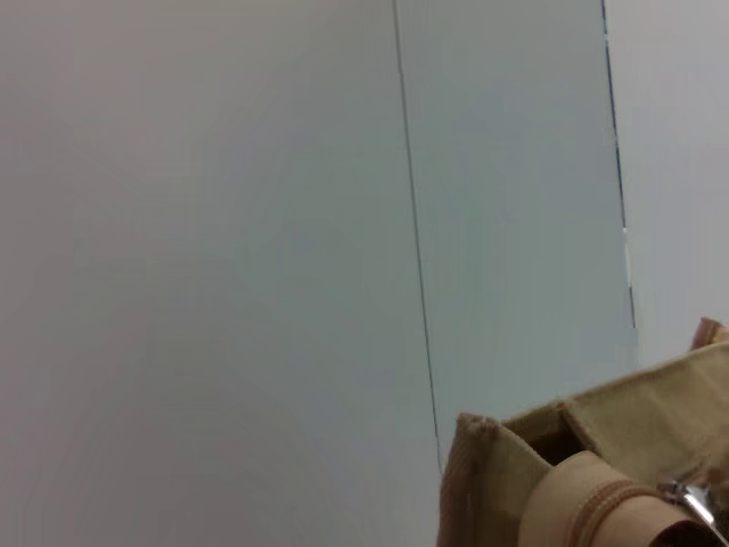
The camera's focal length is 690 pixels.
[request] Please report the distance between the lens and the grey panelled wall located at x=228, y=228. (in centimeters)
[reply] 48 centimeters or so.
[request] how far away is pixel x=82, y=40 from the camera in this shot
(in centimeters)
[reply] Somewhere near 40 centimeters.
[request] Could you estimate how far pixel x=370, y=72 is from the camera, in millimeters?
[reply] Estimated at 568 millimeters.
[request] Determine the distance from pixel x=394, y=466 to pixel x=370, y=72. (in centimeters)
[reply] Somewhere around 33 centimeters.
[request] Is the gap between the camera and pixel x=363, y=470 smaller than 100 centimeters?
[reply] yes
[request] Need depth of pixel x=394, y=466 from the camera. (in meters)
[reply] Somewhere near 0.60 meters.
